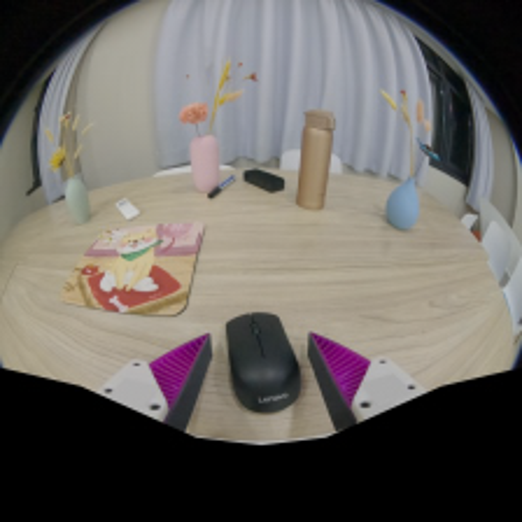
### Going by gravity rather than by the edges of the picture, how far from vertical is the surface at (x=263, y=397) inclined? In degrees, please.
About 56°.

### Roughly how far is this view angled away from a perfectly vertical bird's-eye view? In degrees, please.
About 49°.

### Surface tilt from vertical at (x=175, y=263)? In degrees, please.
About 89°.

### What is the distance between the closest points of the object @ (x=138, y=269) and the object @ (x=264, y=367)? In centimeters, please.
About 6.7 centimetres.

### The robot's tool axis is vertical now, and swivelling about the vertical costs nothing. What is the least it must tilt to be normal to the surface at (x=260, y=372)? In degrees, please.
About 7°.

